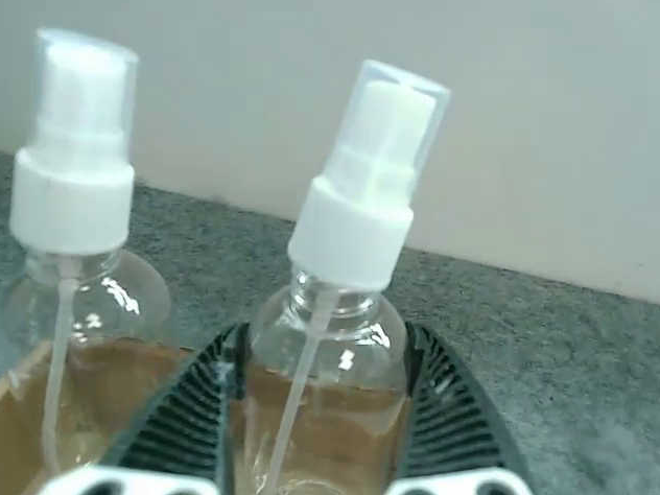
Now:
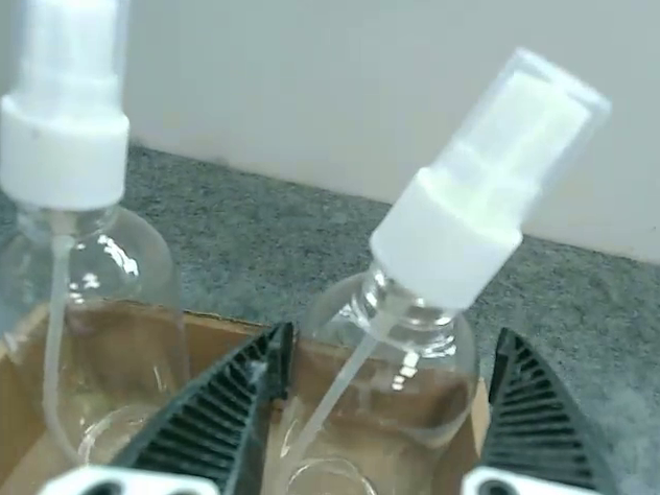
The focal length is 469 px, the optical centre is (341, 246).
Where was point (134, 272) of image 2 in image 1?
[135, 311]
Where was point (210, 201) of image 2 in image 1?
[208, 238]
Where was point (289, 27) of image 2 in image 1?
[286, 75]
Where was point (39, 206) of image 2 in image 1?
[47, 251]
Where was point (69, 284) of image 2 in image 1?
[73, 324]
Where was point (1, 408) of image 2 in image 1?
[0, 445]
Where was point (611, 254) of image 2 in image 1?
[600, 290]
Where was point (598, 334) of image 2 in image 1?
[589, 370]
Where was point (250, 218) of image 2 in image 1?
[247, 256]
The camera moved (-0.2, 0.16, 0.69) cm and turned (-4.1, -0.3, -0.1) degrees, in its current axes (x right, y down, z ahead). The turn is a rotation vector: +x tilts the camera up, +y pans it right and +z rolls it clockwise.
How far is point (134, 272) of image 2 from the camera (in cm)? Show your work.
In image 1: (135, 311)
Lens distortion: small
Corrected for the turn = (135, 311) rotated by (4.1, 0.3, 0.1) degrees = (139, 277)
Parallax in x = 139 - 134 = 5 px, too small to triangulate
Depth ~ 11.3 cm
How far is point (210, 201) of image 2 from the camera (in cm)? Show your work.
In image 1: (208, 238)
Lens distortion: small
Corrected for the turn = (208, 238) rotated by (4.1, 0.3, 0.1) degrees = (210, 204)
Parallax in y = 204 - 201 = 3 px, too small to triangulate
Depth ~ 29.6 cm
